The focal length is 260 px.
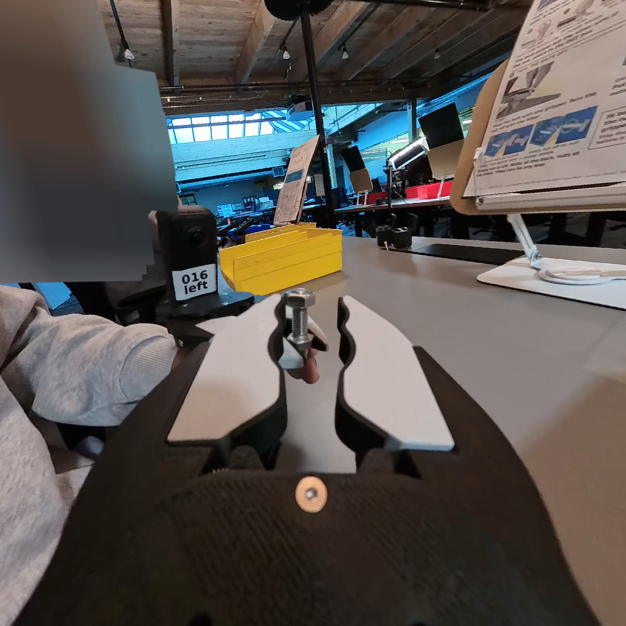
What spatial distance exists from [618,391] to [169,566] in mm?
335

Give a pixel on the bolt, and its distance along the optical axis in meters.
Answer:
(300,316), 0.152 meters

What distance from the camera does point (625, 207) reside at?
11.51 inches

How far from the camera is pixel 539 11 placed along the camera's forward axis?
38.0 centimetres

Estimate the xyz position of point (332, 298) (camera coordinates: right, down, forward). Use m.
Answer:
(0.039, -0.029, 0.531)

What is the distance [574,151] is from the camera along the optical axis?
323 mm

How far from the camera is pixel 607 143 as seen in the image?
0.981 ft

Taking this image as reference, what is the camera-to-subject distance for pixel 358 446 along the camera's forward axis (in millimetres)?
74

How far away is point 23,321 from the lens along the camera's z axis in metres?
0.31

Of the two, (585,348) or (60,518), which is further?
(585,348)

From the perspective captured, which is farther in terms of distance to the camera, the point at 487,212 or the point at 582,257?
the point at 582,257

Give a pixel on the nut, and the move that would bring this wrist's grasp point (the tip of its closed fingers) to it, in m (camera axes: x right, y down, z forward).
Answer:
(300, 340), offset (-0.007, 0.023, 0.010)

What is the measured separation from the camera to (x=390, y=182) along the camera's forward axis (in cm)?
252.1

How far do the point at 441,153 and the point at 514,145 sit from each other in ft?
6.23

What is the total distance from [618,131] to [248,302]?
0.45 m

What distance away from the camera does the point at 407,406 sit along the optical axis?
7.3cm

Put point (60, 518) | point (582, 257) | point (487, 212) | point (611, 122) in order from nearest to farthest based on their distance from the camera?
point (60, 518) → point (611, 122) → point (487, 212) → point (582, 257)

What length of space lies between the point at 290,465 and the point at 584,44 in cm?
59.2

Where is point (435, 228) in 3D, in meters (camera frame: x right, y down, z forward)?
(1.224, -0.843, 2.627)
